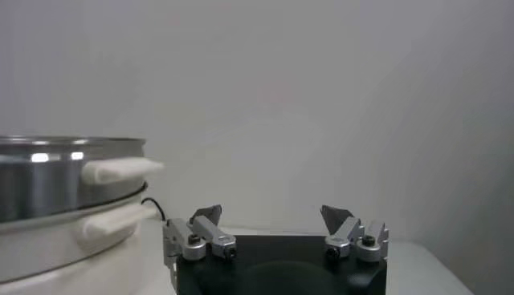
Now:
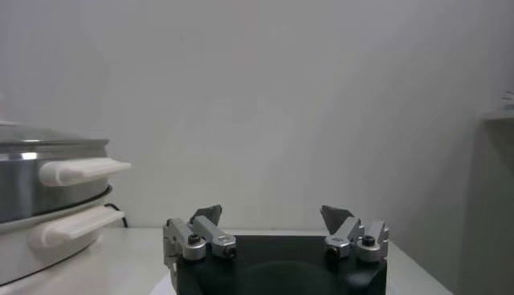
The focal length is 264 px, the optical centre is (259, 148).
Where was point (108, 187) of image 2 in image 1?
[144, 184]
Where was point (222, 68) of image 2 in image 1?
[254, 70]
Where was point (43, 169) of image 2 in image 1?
[85, 169]
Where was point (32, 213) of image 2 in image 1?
[77, 207]
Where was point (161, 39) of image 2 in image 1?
[197, 43]
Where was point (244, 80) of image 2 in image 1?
[276, 81]
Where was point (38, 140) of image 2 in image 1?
[83, 141]
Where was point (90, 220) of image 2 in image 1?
[125, 216]
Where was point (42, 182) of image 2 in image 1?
[83, 180]
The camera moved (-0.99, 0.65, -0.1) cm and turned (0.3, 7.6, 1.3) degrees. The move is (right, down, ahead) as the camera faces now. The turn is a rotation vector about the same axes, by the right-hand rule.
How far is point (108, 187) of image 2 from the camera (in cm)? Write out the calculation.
Same point in image 1: (144, 184)
Lens distortion: small
With the camera's turn undone = (144, 184) rotated by (-0.3, -7.6, -1.3) degrees = (100, 191)
Disparity in x = 100 - 108 = -8 px, too small to triangulate
Depth ≈ 36.9 cm
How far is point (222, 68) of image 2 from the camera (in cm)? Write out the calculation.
Same point in image 1: (254, 70)
Lens distortion: small
With the camera's turn undone = (254, 70) rotated by (-0.3, -7.6, -1.3) degrees = (217, 71)
Disparity in x = 217 - 222 = -5 px, too small to triangulate
Depth ≈ 63.1 cm
